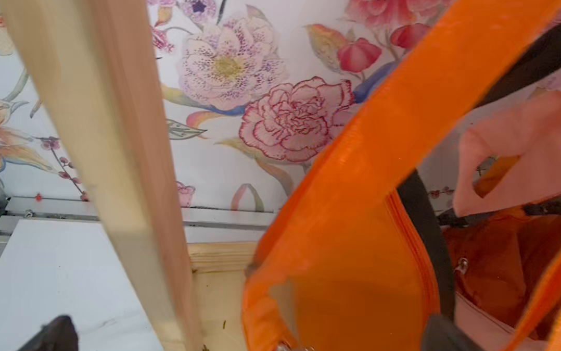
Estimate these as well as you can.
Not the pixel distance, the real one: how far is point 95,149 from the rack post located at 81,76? 0.021 m
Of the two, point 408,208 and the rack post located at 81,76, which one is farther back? Point 408,208
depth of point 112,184 0.093 m
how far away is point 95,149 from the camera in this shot 0.083 m
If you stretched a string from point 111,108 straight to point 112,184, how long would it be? 0.026 m
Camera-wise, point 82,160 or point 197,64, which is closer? Point 82,160
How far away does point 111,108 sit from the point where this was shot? 0.075 m
